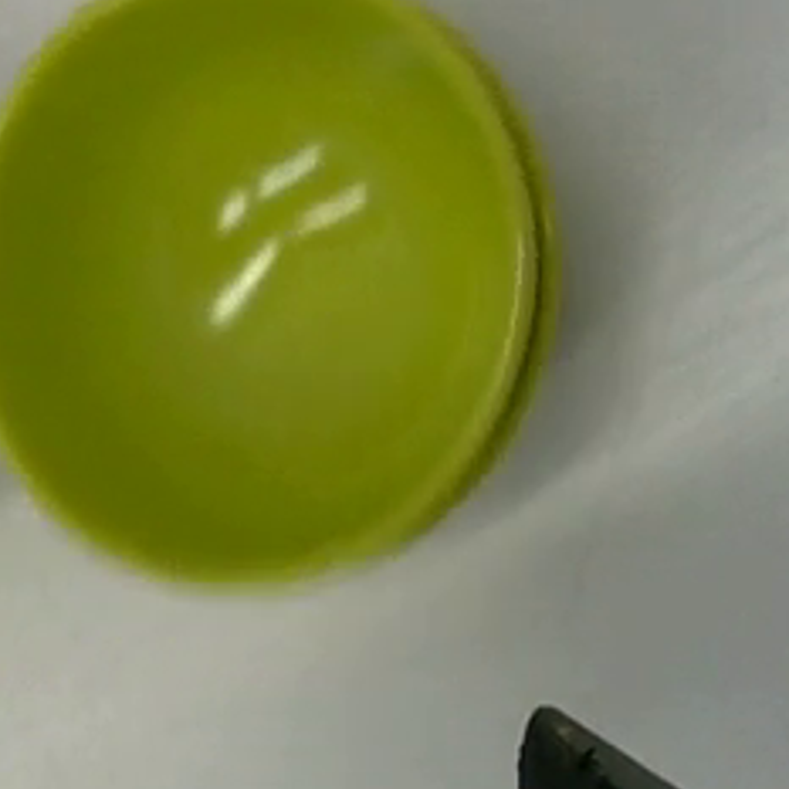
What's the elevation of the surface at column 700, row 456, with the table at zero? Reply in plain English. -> The surface at column 700, row 456 is 0.0 cm above the table.
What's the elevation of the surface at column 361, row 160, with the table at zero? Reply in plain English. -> The surface at column 361, row 160 is 3.2 cm above the table.
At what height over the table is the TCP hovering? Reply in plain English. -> To bring its tips level with the table, the hand must descend 15.0 cm.
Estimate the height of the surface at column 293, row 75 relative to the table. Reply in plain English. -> Relative to the table, the height of the surface at column 293, row 75 is 4.3 cm.
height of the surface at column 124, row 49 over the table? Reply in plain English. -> Relative to the table, the height of the surface at column 124, row 49 is 5.5 cm.
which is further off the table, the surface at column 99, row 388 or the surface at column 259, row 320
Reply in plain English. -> Of the surface at column 99, row 388 and the surface at column 259, row 320, the surface at column 99, row 388 is higher.
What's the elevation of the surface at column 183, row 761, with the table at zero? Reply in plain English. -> Measured up from the table, the surface at column 183, row 761 is at 0.0 cm.
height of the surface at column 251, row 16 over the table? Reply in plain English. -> Relative to the table, the height of the surface at column 251, row 16 is 5.4 cm.
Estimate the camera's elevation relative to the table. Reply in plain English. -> The lens's height over the table is 28.2 cm.
